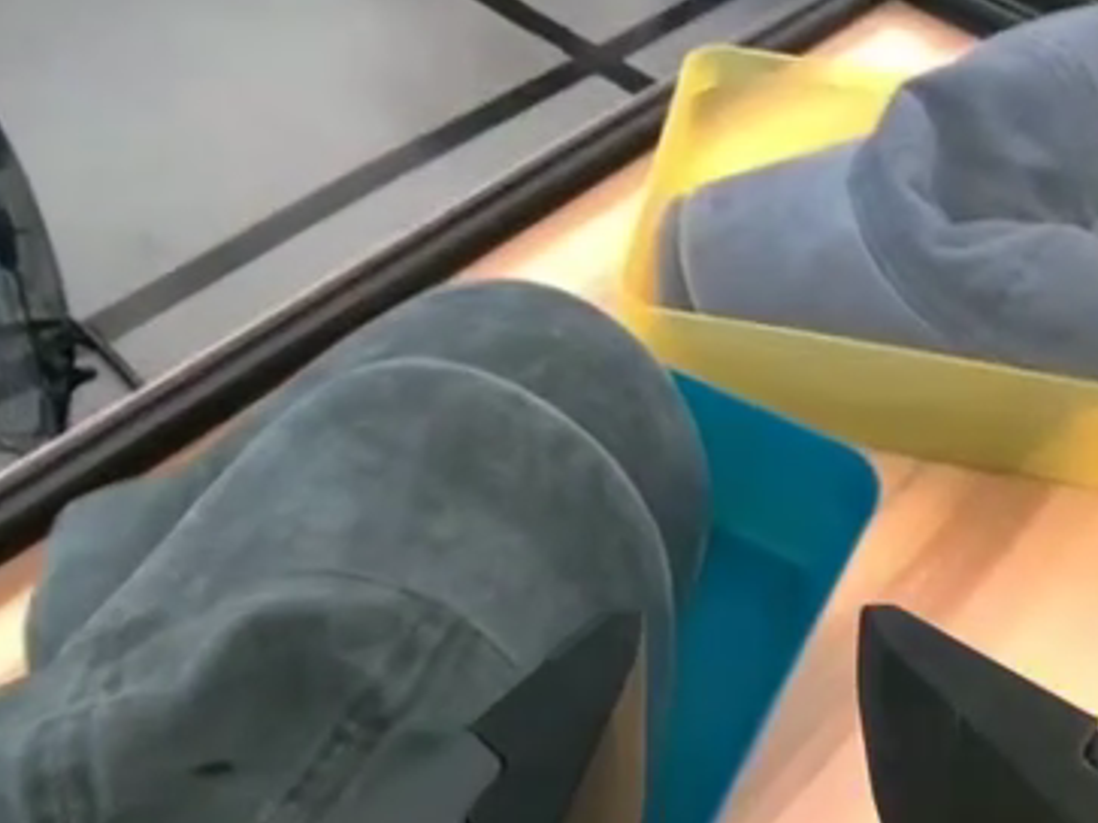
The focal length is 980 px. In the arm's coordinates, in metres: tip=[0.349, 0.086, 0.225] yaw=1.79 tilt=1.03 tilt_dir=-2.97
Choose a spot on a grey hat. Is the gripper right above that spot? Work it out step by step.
Grey hat: at (307, 594)
Where the gripper would land: below the image
Error right in the image ≈ -0.089 m
Error up in the image ≈ 0.074 m
Image right, in the arm's axes = (cos(yaw), sin(yaw)) = (cos(1.79), sin(1.79)) = (-0.217, 0.976)
Image up, in the arm's axes = (-sin(yaw), cos(yaw)) = (-0.976, -0.217)
Move = error right × image right + error up × image up = -0.089 × (-0.217, 0.976) + 0.074 × (-0.976, -0.217) = (-0.053, -0.103) m
New position = tip + move = (0.349, 0.086) + (-0.053, -0.103) = (0.296, -0.017) m
Length of the move = √((-0.053)² + (-0.103)²) = 0.116 m
Lined up (within 0.02 m)? 0.116 ≥ 0.02, so no
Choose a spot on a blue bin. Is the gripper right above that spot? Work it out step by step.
Blue bin: at (797, 488)
Where the gripper would land: below the image
Error right in the image ≈ 0.052 m
Error up in the image ≈ 0.172 m
Image right, in the arm's axes = (cos(yaw), sin(yaw)) = (cos(1.79), sin(1.79)) = (-0.217, 0.976)
Image up, in the arm's axes = (-sin(yaw), cos(yaw)) = (-0.976, -0.217)
Move = error right × image right + error up × image up = 0.052 × (-0.217, 0.976) + 0.172 × (-0.976, -0.217) = (-0.179, 0.013) m
New position = tip + move = (0.349, 0.086) + (-0.179, 0.013) = (0.170, 0.099) m
Length of the move = √((-0.179)² + 0.013²) = 0.179 m
Lined up (within 0.02 m)? 0.179 ≥ 0.02, so no
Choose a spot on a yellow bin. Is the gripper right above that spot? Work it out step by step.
Yellow bin: at (763, 104)
Where the gripper would land: below the image
Error right in the image ≈ 0.050 m
Error up in the image ≈ 0.404 m
Image right, in the arm's axes = (cos(yaw), sin(yaw)) = (cos(1.79), sin(1.79)) = (-0.217, 0.976)
Image up, in the arm's axes = (-sin(yaw), cos(yaw)) = (-0.976, -0.217)
Move = error right × image right + error up × image up = 0.050 × (-0.217, 0.976) + 0.404 × (-0.976, -0.217) = (-0.405, -0.039) m
New position = tip + move = (0.349, 0.086) + (-0.405, -0.039) = (-0.056, 0.047) m
Length of the move = √((-0.405)² + (-0.039)²) = 0.407 m
Lined up (within 0.02 m)? 0.407 ≥ 0.02, so no
